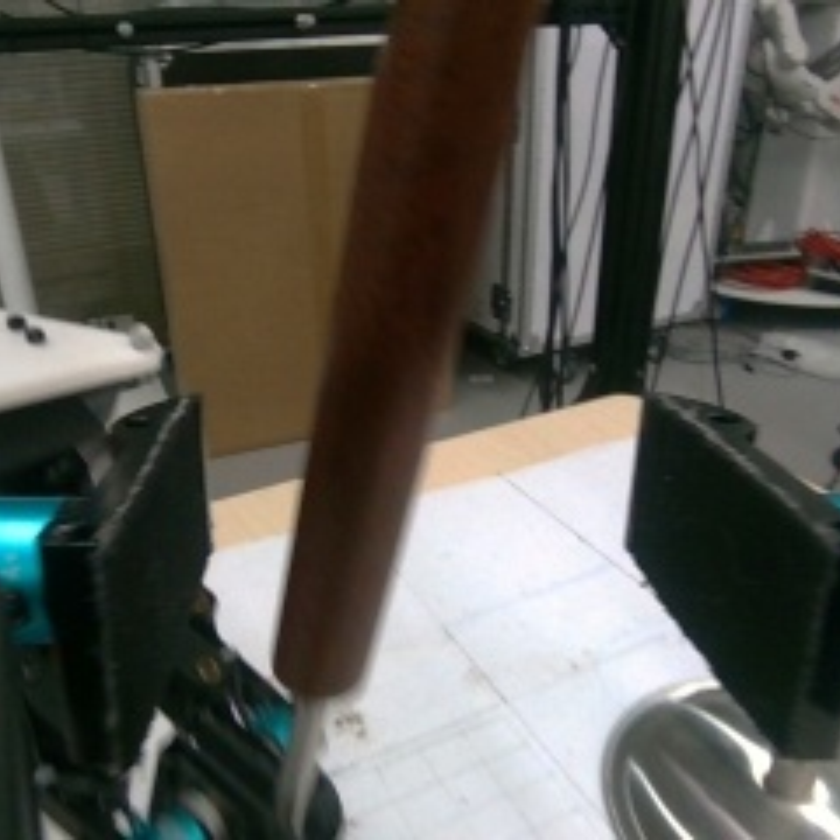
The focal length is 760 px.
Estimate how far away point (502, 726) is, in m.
0.38
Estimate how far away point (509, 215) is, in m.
2.20
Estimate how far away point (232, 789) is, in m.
0.15
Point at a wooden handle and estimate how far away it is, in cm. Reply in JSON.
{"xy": [421, 285], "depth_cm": 8.5}
